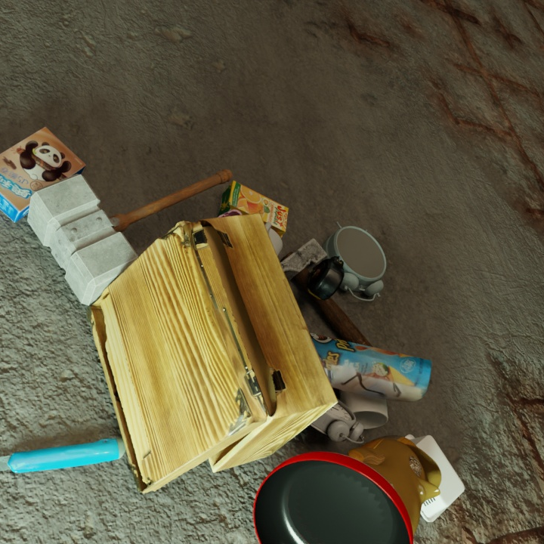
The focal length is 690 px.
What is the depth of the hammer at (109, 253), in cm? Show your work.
Opposite edges: (79, 302), (227, 170)
Real size across the line of sight ≈ 29.7 cm
Apparent size = √((227 − 79)² + (302 − 170)²) = 198 px
Depth = focal length × real size ÷ apparent size = 690 × 29.7 ÷ 198 = 103.5 cm
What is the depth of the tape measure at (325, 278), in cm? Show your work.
Opposite edges: (325, 258), (325, 300)
Real size across the line of sight ≈ 7.1 cm
Apparent size = 300 − 258 = 42 px
Depth = focal length × real size ÷ apparent size = 690 × 7.1 ÷ 42 = 116.6 cm
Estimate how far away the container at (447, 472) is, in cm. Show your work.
Opposite edges: (413, 435), (429, 522)
Real size across the line of sight ≈ 14.3 cm
Apparent size = √((429 − 413)² + (522 − 435)²) = 88 px
Depth = focal length × real size ÷ apparent size = 690 × 14.3 ÷ 88 = 112.1 cm
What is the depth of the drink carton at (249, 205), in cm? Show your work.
Opposite edges: (221, 196), (287, 220)
Real size across the line of sight ≈ 12.4 cm
Apparent size = √((287 − 221)² + (220 − 196)²) = 70 px
Depth = focal length × real size ÷ apparent size = 690 × 12.4 ÷ 70 = 122.2 cm
